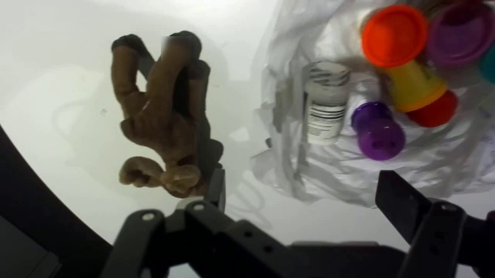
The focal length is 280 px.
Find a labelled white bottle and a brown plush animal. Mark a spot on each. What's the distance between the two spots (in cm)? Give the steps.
Labelled white bottle: at (327, 90), depth ≈ 27.8 cm
Brown plush animal: at (159, 124), depth ≈ 28.6 cm
Difference in the image plane ≈ 17.1 cm
Depth difference = 28.6 - 27.8 = 0.8 cm
Total distance = sqrt(difference in the image plane^2 + depth difference^2) = sqrt(17.1^2 + 0.8^2) = 17.1 cm
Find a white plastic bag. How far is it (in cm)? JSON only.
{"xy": [444, 162], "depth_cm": 31.4}
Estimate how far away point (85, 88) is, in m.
0.37
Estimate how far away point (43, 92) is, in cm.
38.2
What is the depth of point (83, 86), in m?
0.37
